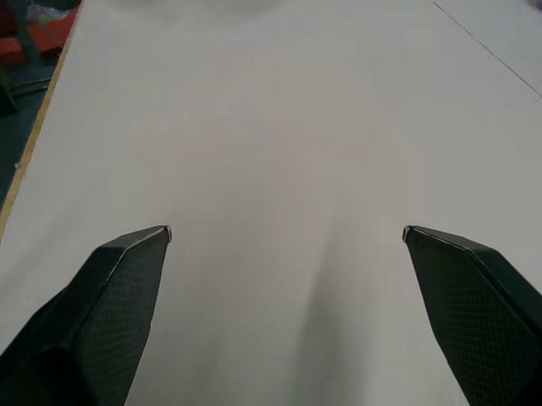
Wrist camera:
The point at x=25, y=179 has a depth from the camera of 15.4 centimeters.
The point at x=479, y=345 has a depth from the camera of 6.6 centimeters.
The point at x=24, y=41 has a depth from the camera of 92.7 centimeters.
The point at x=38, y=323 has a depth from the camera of 5.6 centimeters.
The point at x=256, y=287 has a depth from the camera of 13.5 centimeters.
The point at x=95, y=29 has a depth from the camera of 23.9 centimeters.
